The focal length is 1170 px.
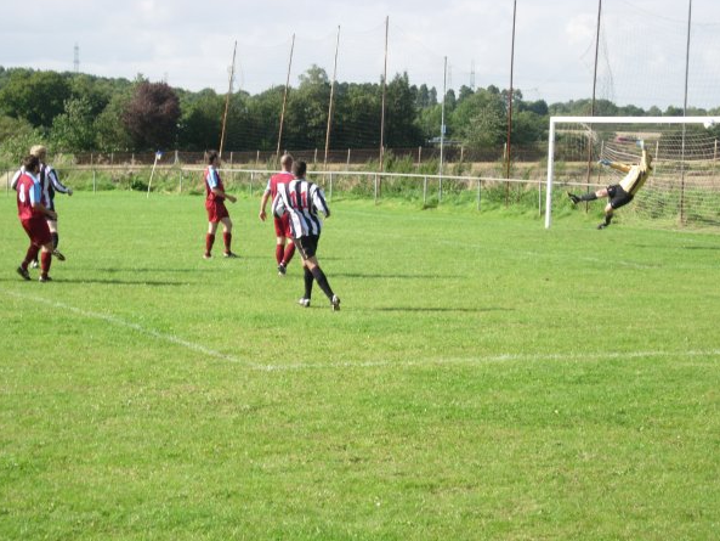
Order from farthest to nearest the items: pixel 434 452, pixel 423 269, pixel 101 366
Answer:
pixel 423 269 > pixel 101 366 > pixel 434 452

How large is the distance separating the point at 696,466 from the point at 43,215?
11512 mm

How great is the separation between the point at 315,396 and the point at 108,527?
333cm

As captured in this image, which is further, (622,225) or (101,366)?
(622,225)

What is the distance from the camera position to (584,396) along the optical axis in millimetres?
9455

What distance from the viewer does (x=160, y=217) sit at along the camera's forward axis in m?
33.2

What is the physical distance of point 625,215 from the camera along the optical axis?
104 ft

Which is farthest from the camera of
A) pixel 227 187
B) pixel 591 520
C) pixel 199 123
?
pixel 199 123

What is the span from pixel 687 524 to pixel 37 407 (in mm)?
4900

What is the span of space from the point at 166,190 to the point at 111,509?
47483 mm

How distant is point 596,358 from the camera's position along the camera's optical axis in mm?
11298

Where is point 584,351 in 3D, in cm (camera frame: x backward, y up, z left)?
(-1166, -81, -224)

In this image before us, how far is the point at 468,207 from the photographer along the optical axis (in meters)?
37.9

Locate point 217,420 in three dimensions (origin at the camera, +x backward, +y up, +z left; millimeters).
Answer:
(-8547, -1090, 1037)

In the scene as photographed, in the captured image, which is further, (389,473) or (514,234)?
(514,234)

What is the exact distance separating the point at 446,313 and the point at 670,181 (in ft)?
57.7

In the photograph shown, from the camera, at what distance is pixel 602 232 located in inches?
1127

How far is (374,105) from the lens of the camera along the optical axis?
55.9 m

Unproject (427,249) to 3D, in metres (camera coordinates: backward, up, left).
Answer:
(-23.41, 0.41, -1.36)

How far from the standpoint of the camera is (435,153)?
49.8 metres

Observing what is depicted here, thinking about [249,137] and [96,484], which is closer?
[96,484]

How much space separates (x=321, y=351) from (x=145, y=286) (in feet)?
19.4

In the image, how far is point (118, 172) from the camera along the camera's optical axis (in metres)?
58.6
